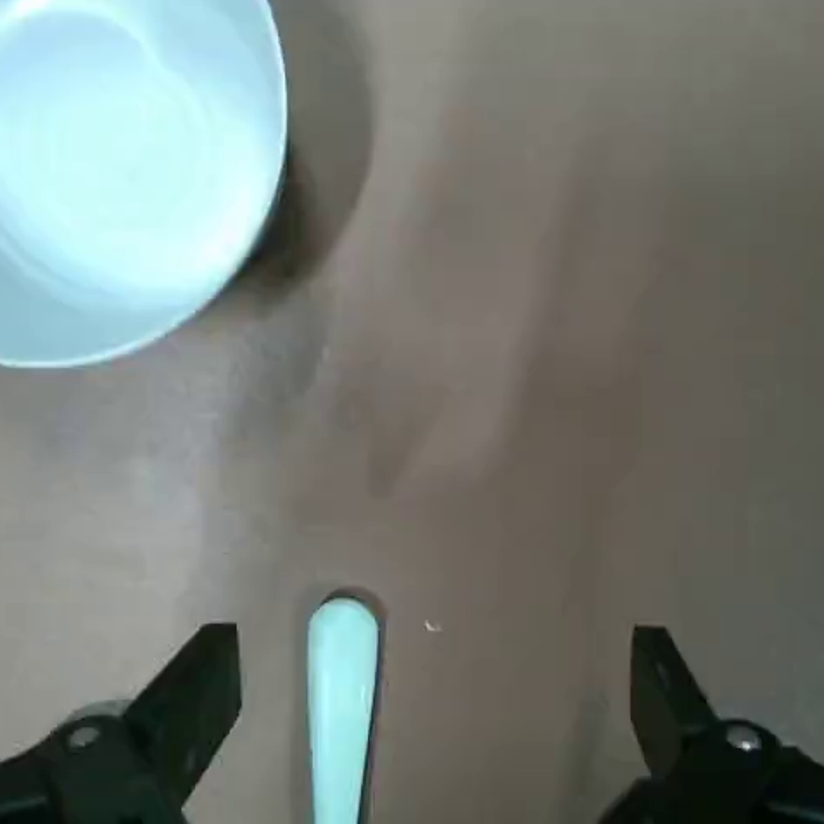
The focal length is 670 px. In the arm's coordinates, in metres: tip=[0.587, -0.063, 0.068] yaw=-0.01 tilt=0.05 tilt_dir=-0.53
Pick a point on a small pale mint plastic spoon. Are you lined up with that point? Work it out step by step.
Small pale mint plastic spoon: pixel (342, 643)
Where the gripper would land: (443, 540)
Error right in the picture ~ -0.034 m
Error up in the picture ~ -0.032 m
Picture right, in the arm's axes = (cos(yaw), sin(yaw)) = (cos(-0.01), sin(-0.01)) = (1.000, -0.010)
Picture up, in the arm's axes = (-sin(yaw), cos(yaw)) = (0.010, 1.000)
Move = error right * picture right + error up * picture up = -0.034 * (1.000, -0.010) + (-0.032) * (0.010, 1.000) = (-0.034, -0.032) m
New position = tip + move = (0.587, -0.063) + (-0.034, -0.032) = (0.553, -0.095) m
Length of the move = sqrt((-0.034)**2 + (-0.032)**2) = 0.047 m
Lined up (within 0.02 m)? 0.047 >= 0.02, so no
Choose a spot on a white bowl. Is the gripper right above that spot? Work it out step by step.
White bowl: pixel (104, 132)
Where the gripper would land: (443, 540)
Error right in the picture ~ -0.096 m
Error up in the picture ~ 0.127 m
Picture right, in the arm's axes = (cos(yaw), sin(yaw)) = (cos(-0.01), sin(-0.01)) = (1.000, -0.010)
Picture up, in the arm's axes = (-sin(yaw), cos(yaw)) = (0.010, 1.000)
Move = error right * picture right + error up * picture up = -0.096 * (1.000, -0.010) + 0.127 * (0.010, 1.000) = (-0.095, 0.128) m
New position = tip + move = (0.587, -0.063) + (-0.095, 0.128) = (0.492, 0.065) m
Length of the move = sqrt((-0.095)**2 + 0.128**2) = 0.159 m
Lined up (within 0.02 m)? 0.159 >= 0.02, so no
